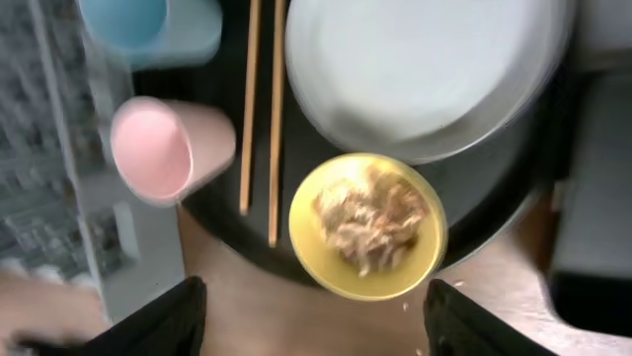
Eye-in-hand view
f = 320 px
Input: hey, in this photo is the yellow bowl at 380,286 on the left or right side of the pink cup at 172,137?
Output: right
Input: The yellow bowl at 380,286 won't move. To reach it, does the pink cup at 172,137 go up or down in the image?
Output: down
